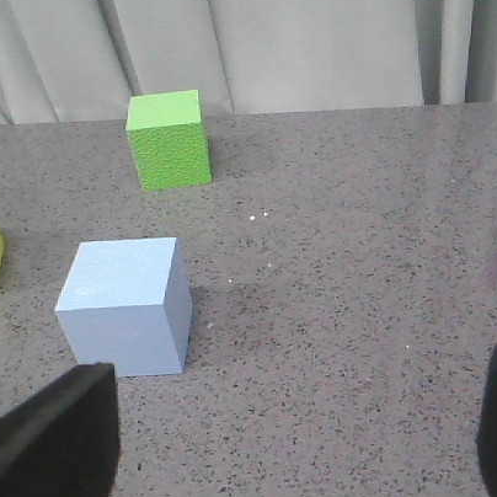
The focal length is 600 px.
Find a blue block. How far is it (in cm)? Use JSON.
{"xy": [124, 304], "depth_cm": 33.4}
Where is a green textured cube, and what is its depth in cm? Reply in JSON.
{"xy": [165, 129], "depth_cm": 49.6}
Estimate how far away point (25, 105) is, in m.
0.635
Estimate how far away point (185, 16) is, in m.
0.567
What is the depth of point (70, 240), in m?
0.484
